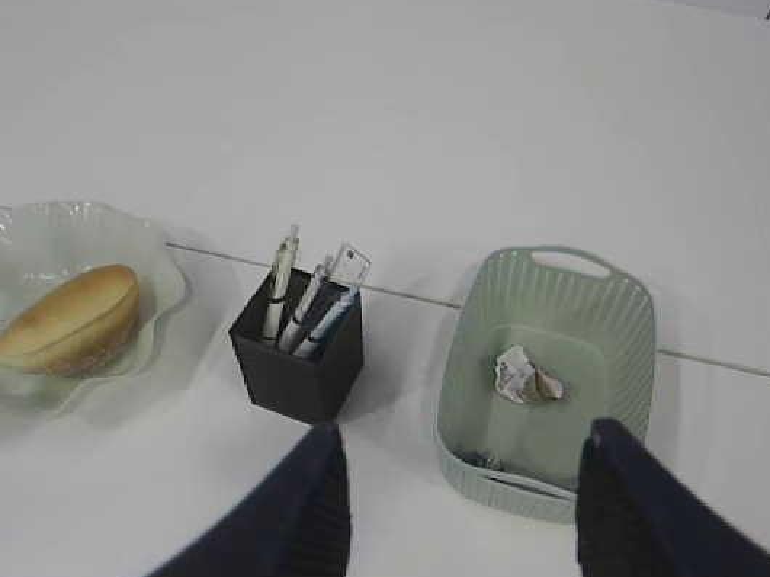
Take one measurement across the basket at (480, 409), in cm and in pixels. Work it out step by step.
Physical size ≈ 22.9 cm
Opposite edges: (520, 513), (578, 252)
Size in pixels = √((578 - 520)² + (513 - 252)²) = 267 px
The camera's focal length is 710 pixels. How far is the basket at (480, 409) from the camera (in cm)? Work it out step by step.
Distance from the camera = focal length · physical size / size in pixels = 710 · 22.9 / 267 = 60.9 cm
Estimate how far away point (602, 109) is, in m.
0.863
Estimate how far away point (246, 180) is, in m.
0.752
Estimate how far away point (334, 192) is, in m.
0.753
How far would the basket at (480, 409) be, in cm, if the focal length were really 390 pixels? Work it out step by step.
Distance from the camera = focal length · physical size / size in pixels = 390 · 22.9 / 267 = 33.4 cm
